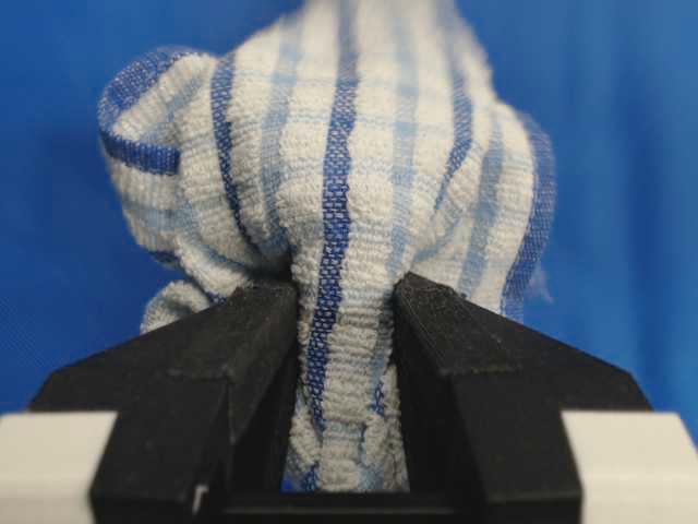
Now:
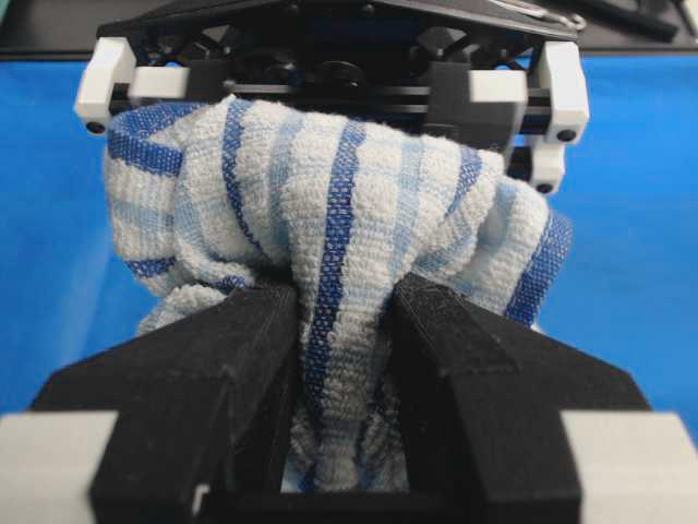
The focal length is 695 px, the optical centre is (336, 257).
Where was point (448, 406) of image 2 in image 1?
on the gripper
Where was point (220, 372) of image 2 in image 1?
on the gripper
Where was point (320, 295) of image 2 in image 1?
moved
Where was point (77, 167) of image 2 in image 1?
out of view
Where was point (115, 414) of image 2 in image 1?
on the gripper
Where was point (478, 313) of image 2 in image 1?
on the gripper
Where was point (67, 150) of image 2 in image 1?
out of view
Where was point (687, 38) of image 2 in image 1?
out of view
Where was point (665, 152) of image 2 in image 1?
out of view
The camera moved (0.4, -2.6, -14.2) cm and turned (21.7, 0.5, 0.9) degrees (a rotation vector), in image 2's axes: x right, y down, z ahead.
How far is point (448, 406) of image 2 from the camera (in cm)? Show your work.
In image 1: it moves with the camera, so can't triangulate
Depth: about 8.6 cm
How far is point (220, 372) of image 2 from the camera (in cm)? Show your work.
In image 1: it moves with the camera, so can't triangulate
Depth: about 8.3 cm
